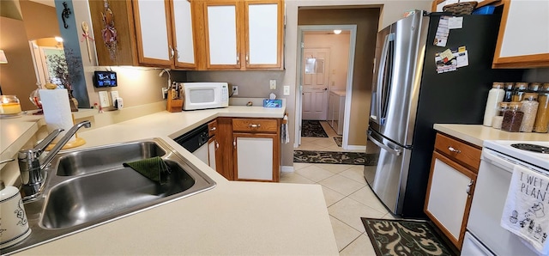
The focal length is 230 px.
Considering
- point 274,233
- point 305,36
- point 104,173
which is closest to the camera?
point 274,233

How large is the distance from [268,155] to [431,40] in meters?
1.70

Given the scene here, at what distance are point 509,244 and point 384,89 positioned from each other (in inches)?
54.0

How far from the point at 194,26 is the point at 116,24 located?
909 mm

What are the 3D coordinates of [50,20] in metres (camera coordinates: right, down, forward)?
(-1.50, -0.72, 1.54)

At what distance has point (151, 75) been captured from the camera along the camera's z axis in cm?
221

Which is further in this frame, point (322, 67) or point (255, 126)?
point (322, 67)

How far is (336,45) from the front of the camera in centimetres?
571

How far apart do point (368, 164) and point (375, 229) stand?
0.89 meters

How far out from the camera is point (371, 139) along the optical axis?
251 cm

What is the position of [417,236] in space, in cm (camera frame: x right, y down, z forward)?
(114, 87, 184)

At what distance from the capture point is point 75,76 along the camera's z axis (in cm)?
155

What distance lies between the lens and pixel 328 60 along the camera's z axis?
582 cm

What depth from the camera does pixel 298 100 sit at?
3934mm

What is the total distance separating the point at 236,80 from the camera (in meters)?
2.82

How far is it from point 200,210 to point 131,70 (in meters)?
1.79

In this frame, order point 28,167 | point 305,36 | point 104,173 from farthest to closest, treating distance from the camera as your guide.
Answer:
point 305,36 > point 104,173 > point 28,167

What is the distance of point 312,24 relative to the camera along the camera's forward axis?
3.72 metres

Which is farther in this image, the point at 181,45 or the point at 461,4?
the point at 181,45

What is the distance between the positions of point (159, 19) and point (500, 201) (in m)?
2.57

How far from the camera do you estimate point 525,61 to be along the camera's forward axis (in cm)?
146

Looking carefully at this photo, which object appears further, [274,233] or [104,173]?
[104,173]

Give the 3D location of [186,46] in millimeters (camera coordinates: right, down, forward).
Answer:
(-868, -800, 2268)
